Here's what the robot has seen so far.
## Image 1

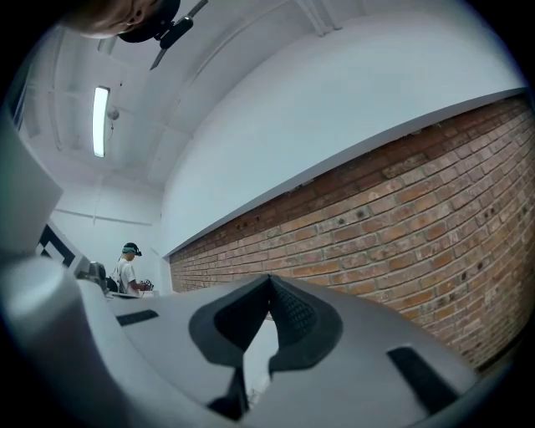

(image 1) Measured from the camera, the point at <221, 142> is 995 mm away.
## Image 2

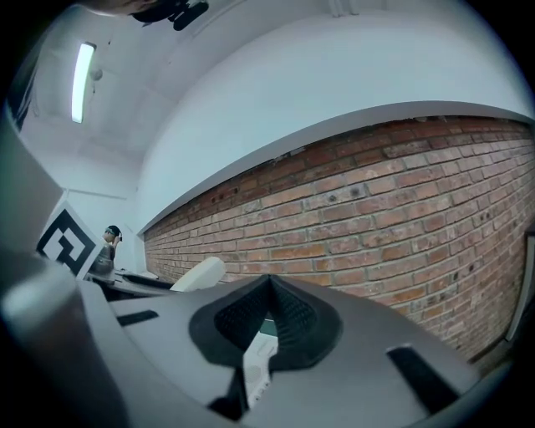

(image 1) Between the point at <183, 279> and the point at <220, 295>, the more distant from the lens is the point at <183, 279>.
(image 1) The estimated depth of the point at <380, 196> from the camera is 426 mm.
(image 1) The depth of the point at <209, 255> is 1116 mm.
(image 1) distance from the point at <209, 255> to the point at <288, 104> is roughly 1348 mm
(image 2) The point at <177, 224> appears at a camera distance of 1008 mm.
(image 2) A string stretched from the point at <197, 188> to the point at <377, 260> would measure 917 mm.
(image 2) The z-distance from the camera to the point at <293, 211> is 514 mm.
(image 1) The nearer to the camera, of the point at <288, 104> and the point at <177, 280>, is the point at <288, 104>.
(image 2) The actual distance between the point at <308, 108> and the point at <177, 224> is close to 1261 mm.
